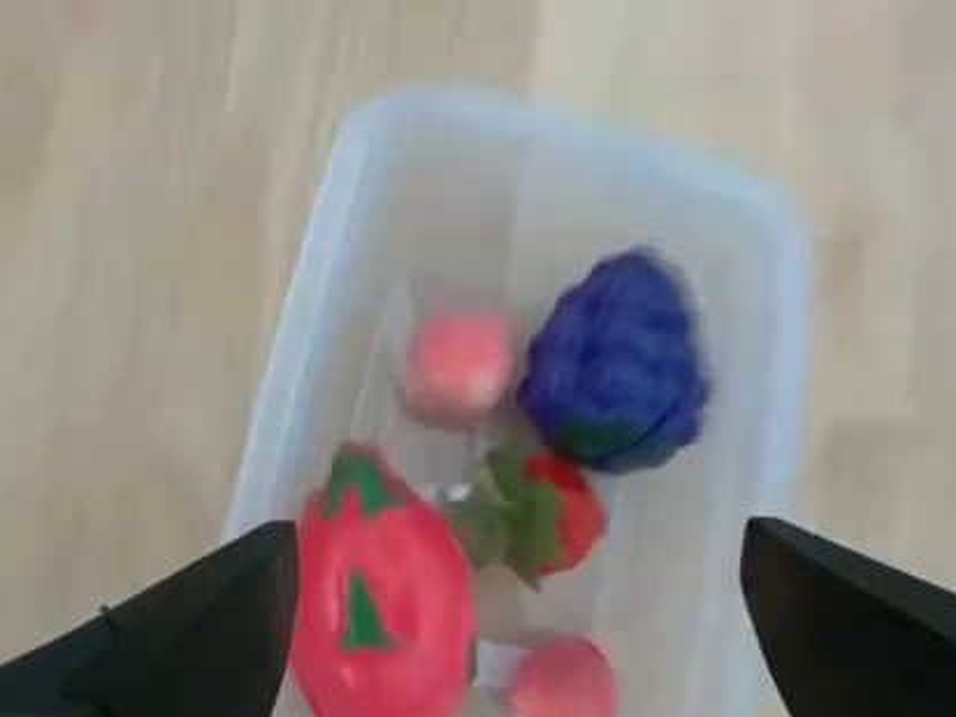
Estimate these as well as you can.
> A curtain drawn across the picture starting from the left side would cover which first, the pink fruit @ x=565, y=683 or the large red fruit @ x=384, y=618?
the large red fruit
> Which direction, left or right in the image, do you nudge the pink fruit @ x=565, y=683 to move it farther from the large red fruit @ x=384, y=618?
right
